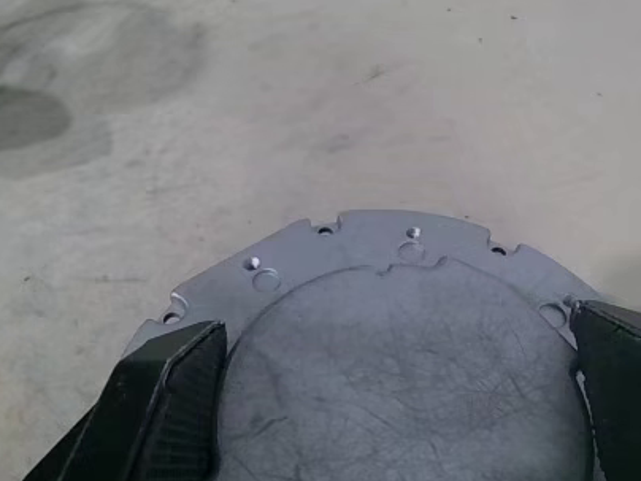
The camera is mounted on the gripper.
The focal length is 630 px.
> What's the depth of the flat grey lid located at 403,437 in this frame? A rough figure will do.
9 cm
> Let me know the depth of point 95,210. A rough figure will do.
19 cm
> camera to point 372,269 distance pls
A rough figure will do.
11 cm
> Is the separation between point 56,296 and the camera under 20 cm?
Yes
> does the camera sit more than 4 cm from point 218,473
Yes
